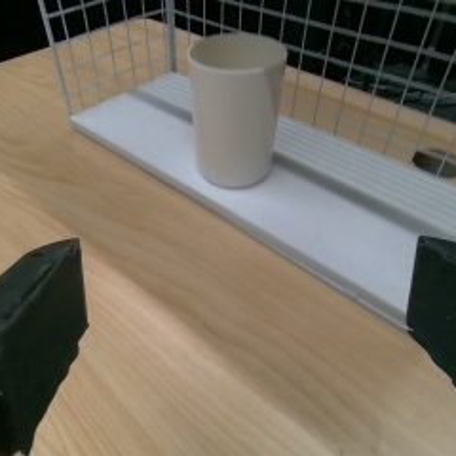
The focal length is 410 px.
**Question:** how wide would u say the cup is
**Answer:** 6.4cm

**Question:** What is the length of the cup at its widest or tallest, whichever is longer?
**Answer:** 11.9cm

